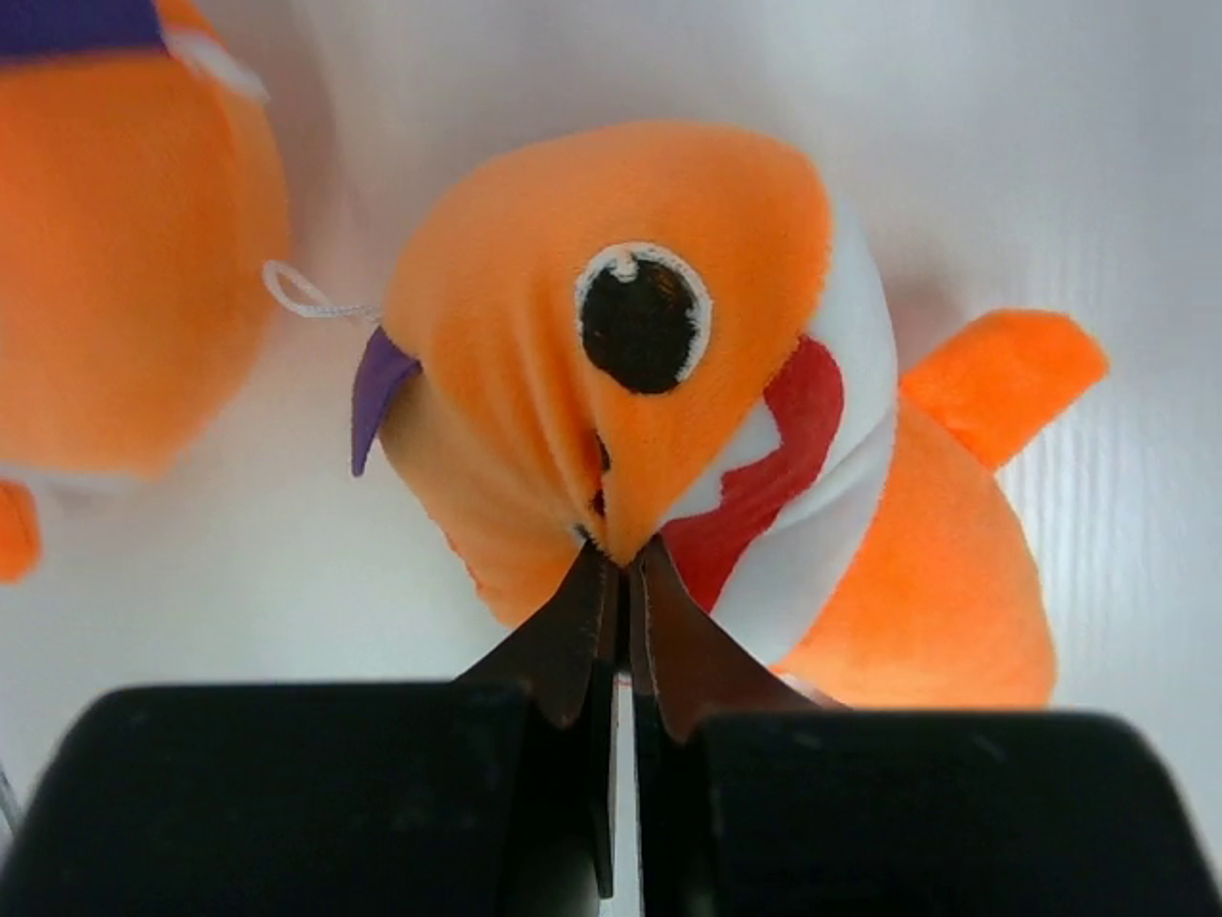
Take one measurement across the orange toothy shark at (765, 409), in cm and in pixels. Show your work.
Physical span: about 13.6 cm
Opposite edges: (384, 319), (997, 465)
Span in pixels = sqrt((997 - 384)^2 + (465 - 319)^2) = 630 px
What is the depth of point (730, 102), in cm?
18.6
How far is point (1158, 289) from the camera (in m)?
0.188
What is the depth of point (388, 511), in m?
0.224
